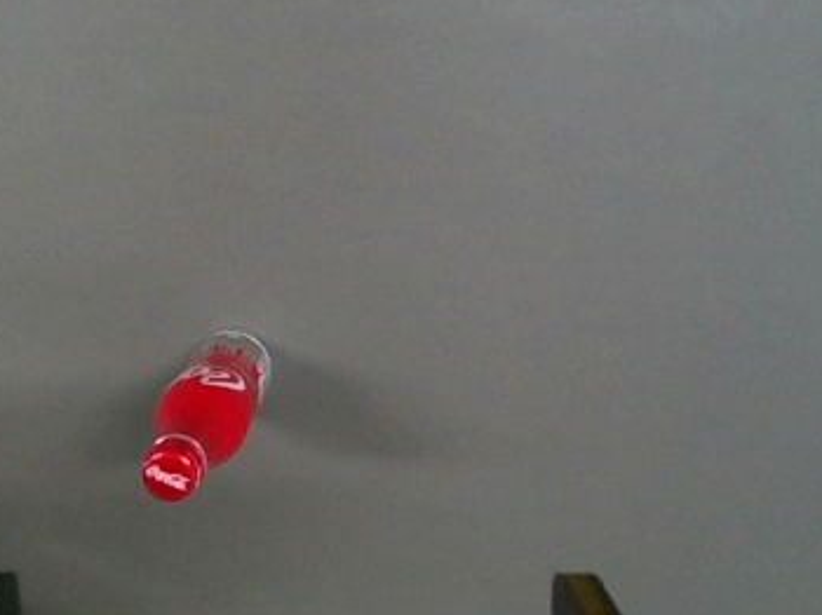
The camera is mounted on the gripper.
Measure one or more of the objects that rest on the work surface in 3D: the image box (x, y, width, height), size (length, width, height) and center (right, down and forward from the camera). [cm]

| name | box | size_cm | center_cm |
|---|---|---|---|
| red coca-cola bottle | [143, 331, 127, 171] | [4.6, 4.2, 19.0] | [-11.1, 5.0, 51.8] |

